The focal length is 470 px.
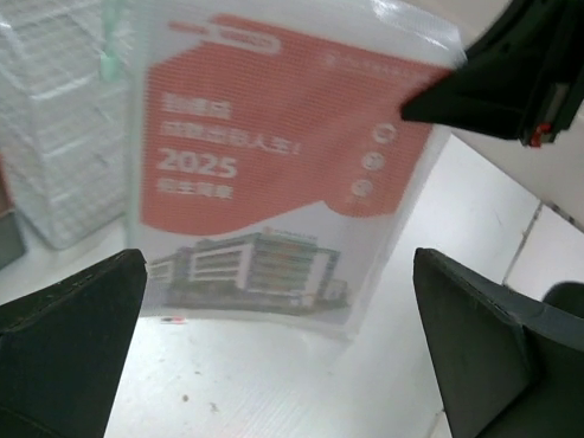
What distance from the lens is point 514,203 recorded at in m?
0.693

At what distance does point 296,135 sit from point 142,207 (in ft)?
0.406

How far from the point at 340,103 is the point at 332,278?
6.96 inches

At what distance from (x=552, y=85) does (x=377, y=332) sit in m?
0.318

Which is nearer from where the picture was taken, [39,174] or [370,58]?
[370,58]

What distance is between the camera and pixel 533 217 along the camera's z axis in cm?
68.8

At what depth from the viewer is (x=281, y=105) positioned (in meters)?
0.305

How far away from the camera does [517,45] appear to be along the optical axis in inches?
10.53

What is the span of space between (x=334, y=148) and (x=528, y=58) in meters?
0.135

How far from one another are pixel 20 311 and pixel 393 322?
469 millimetres

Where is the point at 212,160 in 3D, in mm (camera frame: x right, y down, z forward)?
(-55, -41, 323)

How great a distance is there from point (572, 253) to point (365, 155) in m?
0.489

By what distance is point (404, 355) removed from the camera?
19.76 inches

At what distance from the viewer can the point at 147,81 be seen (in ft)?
0.917

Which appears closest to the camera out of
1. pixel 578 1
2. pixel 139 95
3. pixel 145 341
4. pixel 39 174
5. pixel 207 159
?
pixel 578 1

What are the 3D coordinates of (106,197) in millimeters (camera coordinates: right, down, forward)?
(-189, -22, 469)

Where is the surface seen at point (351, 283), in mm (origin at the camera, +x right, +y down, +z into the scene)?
(55, 60, 434)

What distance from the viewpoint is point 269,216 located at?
1.201ft

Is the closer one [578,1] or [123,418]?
[578,1]

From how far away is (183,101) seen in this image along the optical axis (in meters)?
0.291

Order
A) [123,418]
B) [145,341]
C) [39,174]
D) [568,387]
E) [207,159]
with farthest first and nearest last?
[145,341], [123,418], [39,174], [207,159], [568,387]

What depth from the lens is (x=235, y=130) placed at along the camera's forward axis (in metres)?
0.311
